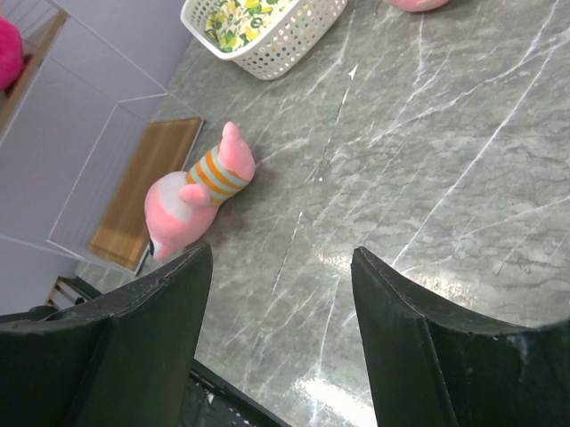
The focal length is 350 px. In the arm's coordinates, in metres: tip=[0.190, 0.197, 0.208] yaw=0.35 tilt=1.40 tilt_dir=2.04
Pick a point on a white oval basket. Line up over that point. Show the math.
White oval basket: at (289, 37)
Spot straight below the gripper: (423, 325)
Error right in the picture ≈ -0.103 m
Error up in the picture ≈ 0.396 m
Picture right, in the arm's axes = (cos(yaw), sin(yaw)) = (cos(0.35), sin(0.35)) = (0.939, 0.343)
Picture up, in the arm's axes = (-sin(yaw), cos(yaw)) = (-0.343, 0.939)
Move = error right * picture right + error up * picture up = -0.103 * (0.939, 0.343) + 0.396 * (-0.343, 0.939) = (-0.233, 0.337) m
New position = tip + move = (0.190, 0.197) + (-0.233, 0.337) = (-0.043, 0.534) m
Distance to move = sqrt((-0.233)^2 + 0.337^2) = 0.410 m
Lined up before moving (within 0.02 m)? 0.410 >= 0.02, so no
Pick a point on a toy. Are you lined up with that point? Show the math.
Toy: at (183, 202)
Spot straight below the gripper: (423, 325)
Error right in the picture ≈ -0.249 m
Error up in the picture ≈ 0.163 m
Picture right, in the arm's axes = (cos(yaw), sin(yaw)) = (cos(0.35), sin(0.35)) = (0.939, 0.343)
Picture up, in the arm's axes = (-sin(yaw), cos(yaw)) = (-0.343, 0.939)
Move = error right * picture right + error up * picture up = -0.249 * (0.939, 0.343) + 0.163 * (-0.343, 0.939) = (-0.290, 0.068) m
New position = tip + move = (0.190, 0.197) + (-0.290, 0.068) = (-0.100, 0.265) m
Distance to move = sqrt((-0.290)^2 + 0.068^2) = 0.298 m
Lined up (within 0.02 m)? 0.298 >= 0.02, so no
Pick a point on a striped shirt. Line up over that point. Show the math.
Striped shirt: at (223, 182)
Spot straight below the gripper: (423, 325)
Error right in the picture ≈ -0.202 m
Error up in the picture ≈ 0.185 m
Picture right, in the arm's axes = (cos(yaw), sin(yaw)) = (cos(0.35), sin(0.35)) = (0.939, 0.343)
Picture up, in the arm's axes = (-sin(yaw), cos(yaw)) = (-0.343, 0.939)
Move = error right * picture right + error up * picture up = -0.202 * (0.939, 0.343) + 0.185 * (-0.343, 0.939) = (-0.253, 0.104) m
New position = tip + move = (0.190, 0.197) + (-0.253, 0.104) = (-0.063, 0.301) m
Distance to move = sqrt((-0.253)^2 + 0.104^2) = 0.274 m
Lined up before moving (within 0.02 m)? 0.274 >= 0.02, so no
